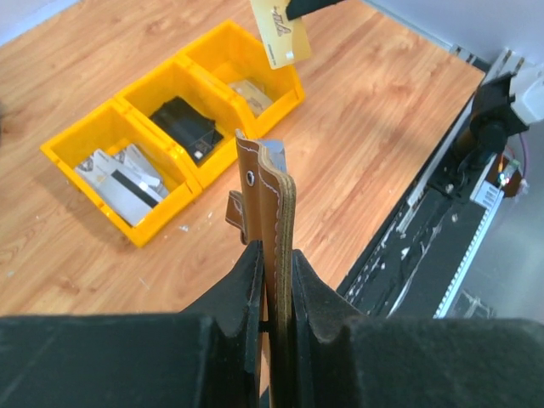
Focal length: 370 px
Q: how far away is the holder at 272,200 from the camera in this shot
A: 10.7 cm
Q: Give me the range from the camera to the surface at 81,65.
A: 64.7 cm
Q: how far is the surface at 508,87 from the holder at 272,200 in real life
A: 53.8 cm
Q: The surface at 49,208 or the surface at 352,131: which one is farther away from the camera?
A: the surface at 352,131
